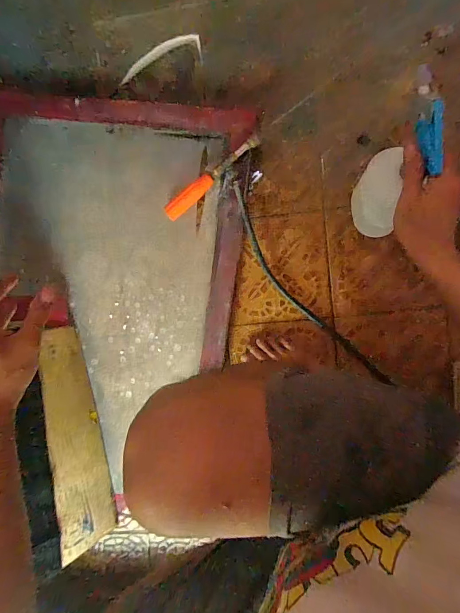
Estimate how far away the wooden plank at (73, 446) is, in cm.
63.2
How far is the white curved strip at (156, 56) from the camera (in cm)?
67.0
